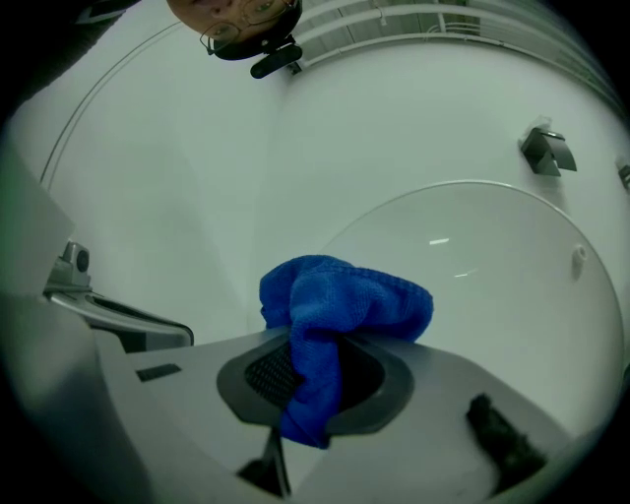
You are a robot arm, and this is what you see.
d(the spot at pixel 392,188, the blue microfibre cloth located at 340,300) (cm): 39.7
lens-to-blue microfibre cloth located at 340,300 distance (cm): 7.8
direct distance the spot at pixel 340,250–the spot at pixel 401,213 (cm): 18.8
range to the spot at pixel 401,213 (cm): 34.5
the spot at pixel 452,262 ↔ the spot at pixel 231,239 distance (cm): 67.6
depth difference (the spot at pixel 392,188 farther than the spot at pixel 452,262) (cm): 9.4
est. distance the spot at pixel 269,196 to the spot at pixel 274,348 (cm): 60.4
nearest to cam (the spot at pixel 274,348|the spot at pixel 340,250): spot at pixel 274,348
